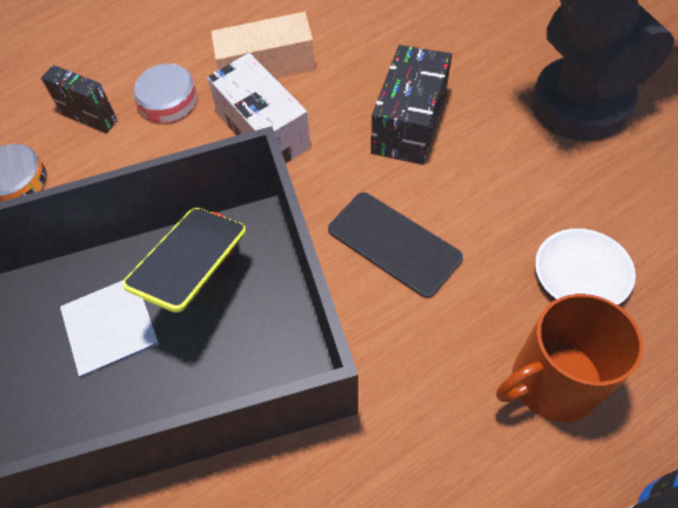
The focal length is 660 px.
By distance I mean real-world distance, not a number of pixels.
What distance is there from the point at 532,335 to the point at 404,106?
0.31 meters

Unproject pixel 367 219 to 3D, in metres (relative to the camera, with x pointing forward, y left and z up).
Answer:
(0.791, -0.032, 0.041)

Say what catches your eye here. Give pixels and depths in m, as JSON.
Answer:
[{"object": "box", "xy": [80, 98], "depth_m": 0.831}, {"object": "mug", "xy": [580, 351], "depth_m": 0.708}]

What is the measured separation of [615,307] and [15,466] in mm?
545

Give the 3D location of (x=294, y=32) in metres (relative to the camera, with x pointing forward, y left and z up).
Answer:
(0.885, 0.061, 0.299)

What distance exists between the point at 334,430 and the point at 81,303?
1.069 ft

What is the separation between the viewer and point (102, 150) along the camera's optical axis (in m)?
0.87

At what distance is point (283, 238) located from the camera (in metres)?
0.79

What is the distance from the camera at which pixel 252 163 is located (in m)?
0.75

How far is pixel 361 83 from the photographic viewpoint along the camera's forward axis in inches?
35.83

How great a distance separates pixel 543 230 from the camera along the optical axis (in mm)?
786

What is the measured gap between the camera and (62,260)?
2.559 feet

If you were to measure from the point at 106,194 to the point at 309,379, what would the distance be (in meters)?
0.32

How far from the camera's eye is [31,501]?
621 millimetres

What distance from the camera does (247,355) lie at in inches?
28.10
